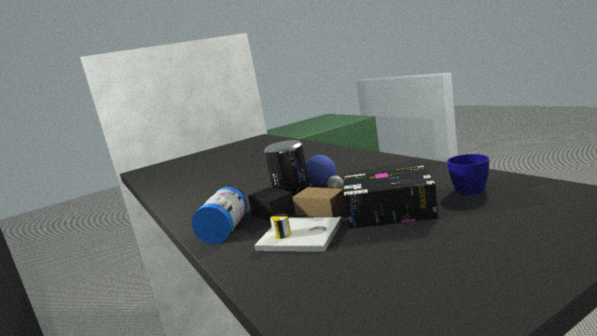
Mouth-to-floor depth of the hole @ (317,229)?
0.4 cm.
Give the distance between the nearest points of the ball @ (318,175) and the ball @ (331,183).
0.7 cm.
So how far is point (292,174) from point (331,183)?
8.1 cm.
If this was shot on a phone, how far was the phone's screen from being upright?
15°.
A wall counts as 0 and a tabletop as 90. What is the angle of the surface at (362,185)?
90°.
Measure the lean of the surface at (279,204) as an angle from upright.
0°.
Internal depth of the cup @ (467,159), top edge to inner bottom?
5.0 cm.
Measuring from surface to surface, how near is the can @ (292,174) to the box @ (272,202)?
1.1 cm.
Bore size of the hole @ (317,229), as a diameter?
2.7 cm.
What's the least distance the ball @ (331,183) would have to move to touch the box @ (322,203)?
5.8 cm.
